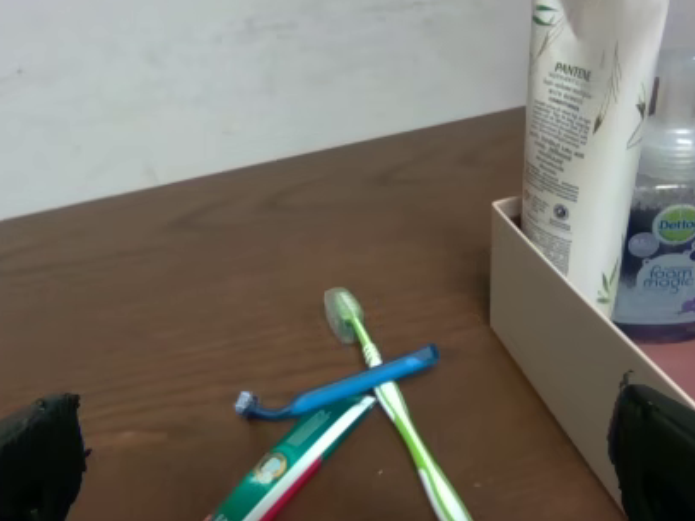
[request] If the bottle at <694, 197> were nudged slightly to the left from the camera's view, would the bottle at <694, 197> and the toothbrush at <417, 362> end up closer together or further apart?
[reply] Closer together
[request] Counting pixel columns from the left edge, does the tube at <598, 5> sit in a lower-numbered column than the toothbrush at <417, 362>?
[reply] No
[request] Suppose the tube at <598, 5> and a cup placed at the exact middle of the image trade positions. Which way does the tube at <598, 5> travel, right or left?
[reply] Left
